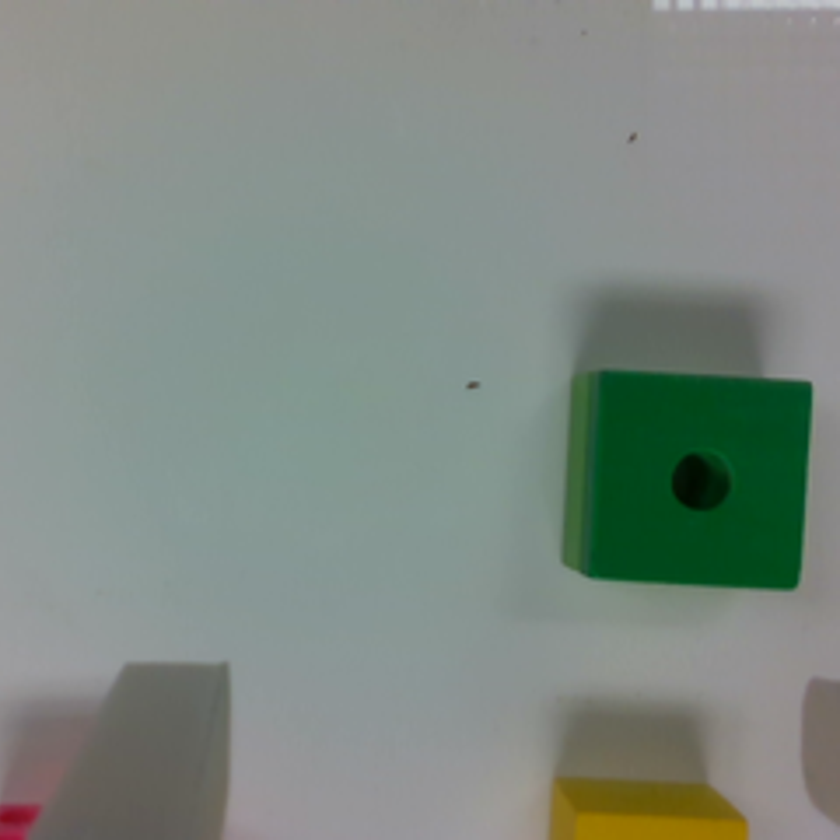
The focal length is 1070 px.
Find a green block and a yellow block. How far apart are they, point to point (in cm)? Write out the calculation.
Green block: pixel (687, 477), depth ≈ 31.9 cm
Yellow block: pixel (645, 810), depth ≈ 31.1 cm
Gap in the image plane ≈ 9.6 cm
Depth gap = 31.9 - 31.1 = 0.8 cm
Straight-line distance = √(gap in the image plane² + depth gap²) = √(9.6² + 0.8²) = 9.6 cm
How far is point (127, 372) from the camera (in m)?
0.331
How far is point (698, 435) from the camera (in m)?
0.306
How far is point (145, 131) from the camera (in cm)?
33.0
